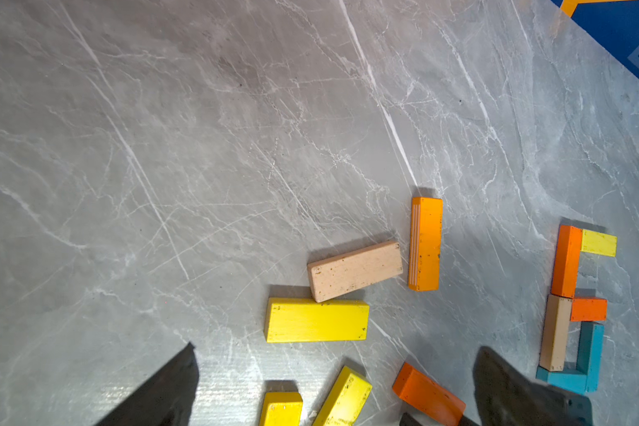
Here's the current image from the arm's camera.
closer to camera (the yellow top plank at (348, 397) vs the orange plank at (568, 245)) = the yellow top plank
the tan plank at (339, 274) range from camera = 24 cm
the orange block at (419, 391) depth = 27 cm
